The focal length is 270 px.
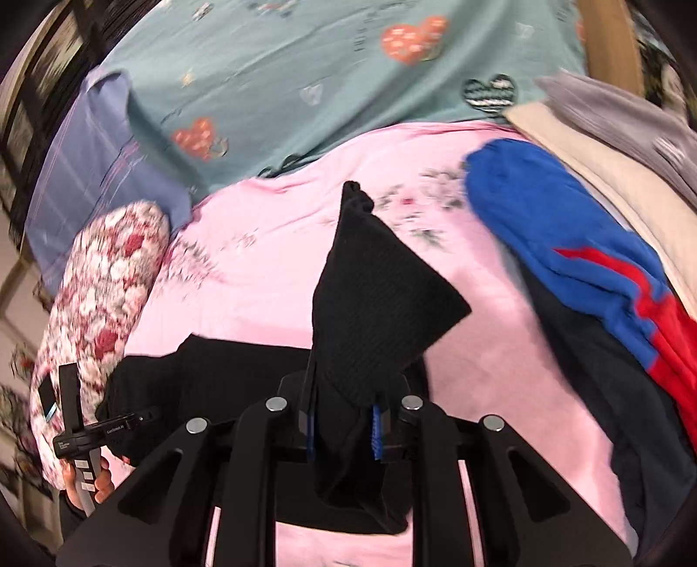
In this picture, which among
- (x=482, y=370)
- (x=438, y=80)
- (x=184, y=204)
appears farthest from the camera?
(x=184, y=204)

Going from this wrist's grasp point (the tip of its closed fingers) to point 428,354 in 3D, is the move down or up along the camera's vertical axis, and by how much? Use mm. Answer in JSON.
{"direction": "down", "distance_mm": 32}

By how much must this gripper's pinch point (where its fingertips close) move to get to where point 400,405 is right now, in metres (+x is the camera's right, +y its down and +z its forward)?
(0.016, 0.000, -0.052)

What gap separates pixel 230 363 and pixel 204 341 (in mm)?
82

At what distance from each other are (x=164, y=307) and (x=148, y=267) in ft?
0.60

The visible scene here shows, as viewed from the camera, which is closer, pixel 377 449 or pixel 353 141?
pixel 377 449

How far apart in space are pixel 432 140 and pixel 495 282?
381 mm

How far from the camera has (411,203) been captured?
420 millimetres

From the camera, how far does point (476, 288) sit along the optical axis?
28.8 centimetres

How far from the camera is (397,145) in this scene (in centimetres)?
52.4

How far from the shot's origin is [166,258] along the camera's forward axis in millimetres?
664

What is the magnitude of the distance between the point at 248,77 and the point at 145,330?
63.3 cm

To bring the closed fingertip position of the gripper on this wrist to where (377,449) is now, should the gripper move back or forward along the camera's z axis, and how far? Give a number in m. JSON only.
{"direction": "back", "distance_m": 0.064}

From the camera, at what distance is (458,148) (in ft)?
1.53

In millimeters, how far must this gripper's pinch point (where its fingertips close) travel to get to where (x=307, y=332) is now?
210

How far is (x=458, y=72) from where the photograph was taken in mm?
439

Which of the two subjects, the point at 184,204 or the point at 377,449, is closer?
the point at 377,449

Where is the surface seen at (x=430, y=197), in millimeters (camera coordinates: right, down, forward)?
(142, -149, 414)

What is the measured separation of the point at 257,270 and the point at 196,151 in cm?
47.6

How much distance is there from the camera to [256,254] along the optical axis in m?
0.48

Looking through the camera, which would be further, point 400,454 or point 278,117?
point 278,117

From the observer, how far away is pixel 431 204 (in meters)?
0.41

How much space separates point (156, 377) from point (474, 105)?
900 millimetres

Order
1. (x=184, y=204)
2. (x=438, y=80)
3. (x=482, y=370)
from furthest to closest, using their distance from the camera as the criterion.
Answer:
(x=184, y=204) > (x=438, y=80) > (x=482, y=370)

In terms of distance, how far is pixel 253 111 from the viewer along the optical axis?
528 millimetres

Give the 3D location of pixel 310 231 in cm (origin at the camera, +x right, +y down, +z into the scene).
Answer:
(-6.0, -9.7, 46.4)

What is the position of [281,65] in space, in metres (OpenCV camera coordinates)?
(-0.143, -0.497, 0.439)
